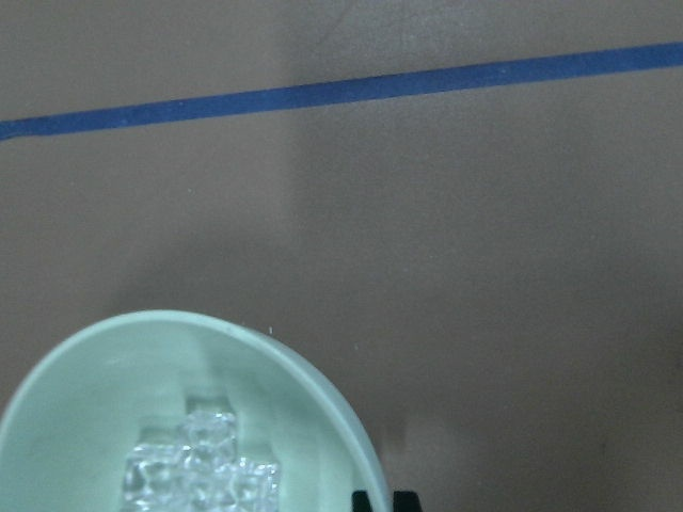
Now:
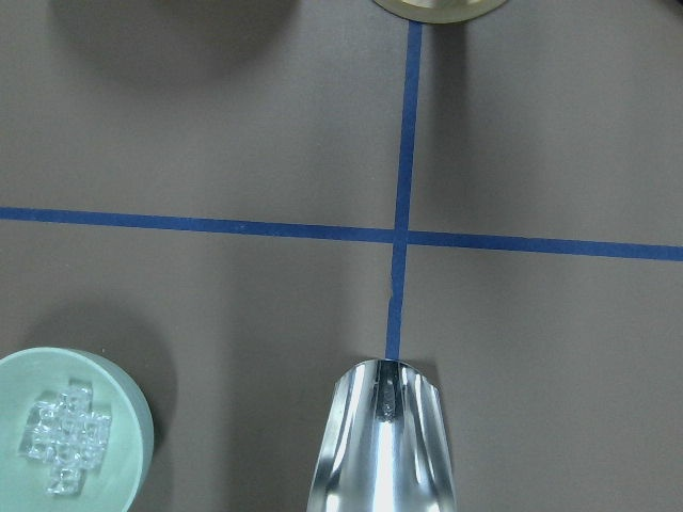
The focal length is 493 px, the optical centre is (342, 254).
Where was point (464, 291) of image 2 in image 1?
out of view
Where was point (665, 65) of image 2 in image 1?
out of view
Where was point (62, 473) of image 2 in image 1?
out of view
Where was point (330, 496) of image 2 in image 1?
out of view
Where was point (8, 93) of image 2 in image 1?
out of view
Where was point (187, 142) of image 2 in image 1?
out of view
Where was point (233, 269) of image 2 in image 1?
[496, 150]
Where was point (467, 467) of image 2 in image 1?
out of view
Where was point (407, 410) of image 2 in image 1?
out of view
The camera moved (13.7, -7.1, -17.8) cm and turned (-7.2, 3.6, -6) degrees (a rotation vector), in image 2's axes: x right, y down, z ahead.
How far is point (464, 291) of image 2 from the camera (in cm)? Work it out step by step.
Same point in image 1: out of view, so can't triangulate
Estimated depth ≈ 35.5 cm
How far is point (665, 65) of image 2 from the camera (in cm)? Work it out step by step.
Same point in image 1: out of view, so can't triangulate
Estimated depth ≈ 34.3 cm
